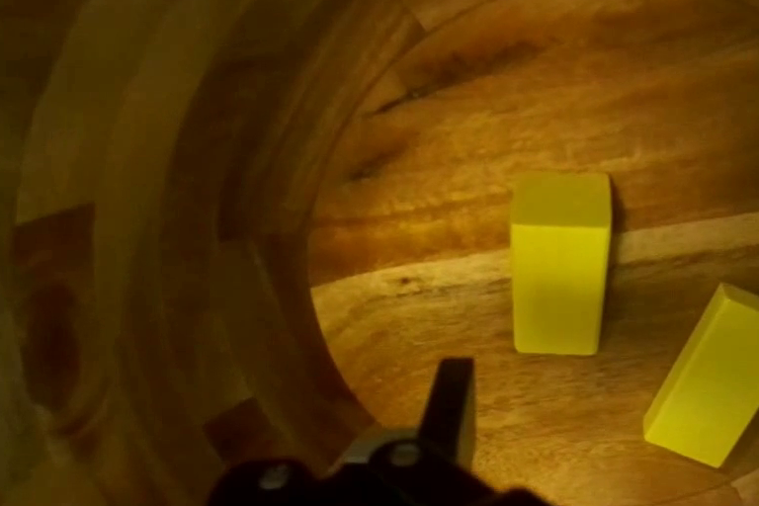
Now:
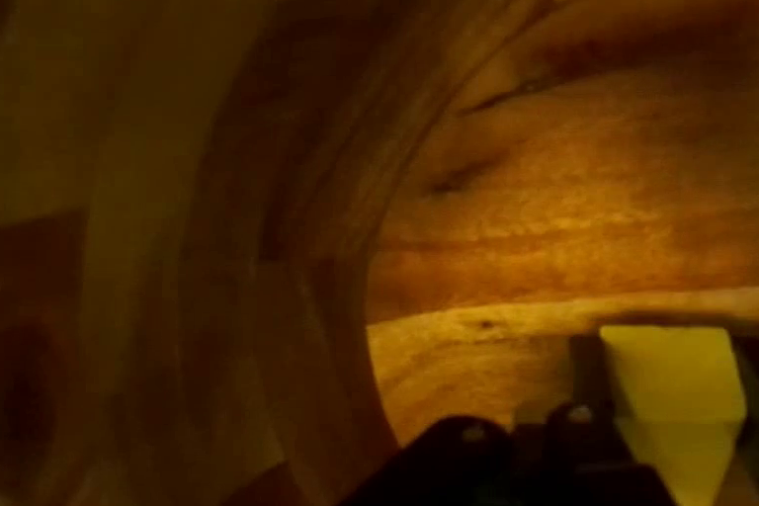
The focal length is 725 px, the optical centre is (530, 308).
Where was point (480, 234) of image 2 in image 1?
[392, 209]
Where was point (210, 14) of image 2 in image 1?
[167, 65]
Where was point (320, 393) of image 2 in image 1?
[277, 343]
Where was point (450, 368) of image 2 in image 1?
[380, 317]
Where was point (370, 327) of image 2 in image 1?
[313, 288]
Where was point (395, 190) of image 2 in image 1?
[321, 179]
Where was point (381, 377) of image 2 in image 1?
[326, 327]
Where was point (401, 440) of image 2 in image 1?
[347, 379]
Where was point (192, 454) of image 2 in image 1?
[180, 387]
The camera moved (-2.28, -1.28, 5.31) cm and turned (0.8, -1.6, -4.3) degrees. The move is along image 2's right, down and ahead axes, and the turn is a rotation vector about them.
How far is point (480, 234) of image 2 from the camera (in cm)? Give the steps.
Same point in image 1: (392, 209)
Lens distortion: small
Without the rotation = (392, 209) rotated by (-0.8, 1.6, 4.3) degrees = (420, 210)
Shift in x = 420 - 480 = -60 px
Pixels from centre = 420 - 530 = -110 px
Depth = (focal length * move right - pixels from centre * move ahead) / shift = (725 * (-2.28) - (-110) * 5.31) / (-60) = (-1653 - (-584.1)) / (-60) = -1068.9 / (-60) = 17.8 cm
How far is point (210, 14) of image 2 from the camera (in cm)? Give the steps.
Same point in image 1: (167, 65)
Lens distortion: small
Without the rotation = (167, 65) rotated by (-0.8, 1.6, 4.3) degrees = (212, 54)
Shift in y = 54 - 14 = 40 px
Pixels from centre = 54 - 308 = -254 px
Depth = (focal length * move down - pixels from centre * move ahead) / shift = (725 * (-1.28) - (-254) * 5.31) / 40 = (-928 - (-1348.74)) / 40 = 420.74 / 40 = 10.5 cm
